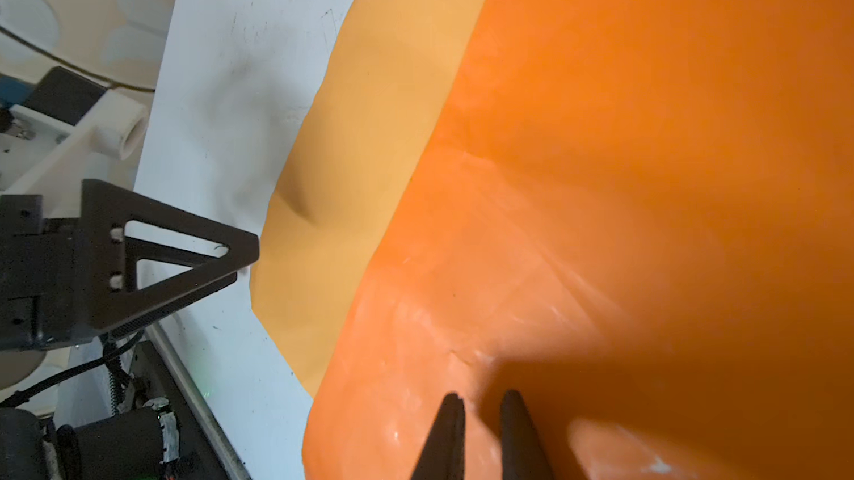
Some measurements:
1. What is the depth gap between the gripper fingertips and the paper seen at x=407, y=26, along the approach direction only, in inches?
7 inches
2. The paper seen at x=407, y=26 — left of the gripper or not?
yes
